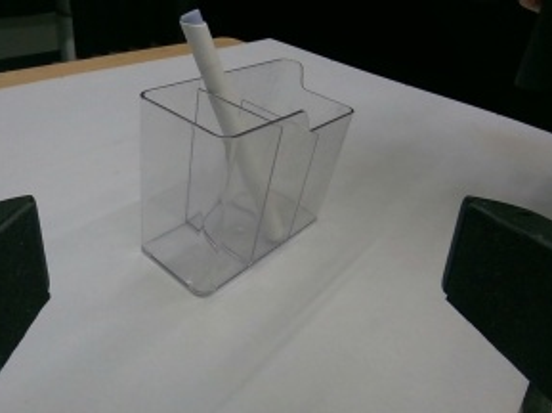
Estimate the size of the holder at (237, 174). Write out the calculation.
True span ≈ 12.7 cm
Opposite edges: (247, 67), (247, 268)
Span in the image = 268 - 67 = 201 px
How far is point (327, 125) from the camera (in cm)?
24.3
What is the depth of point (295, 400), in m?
0.197
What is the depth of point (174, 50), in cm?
67.0
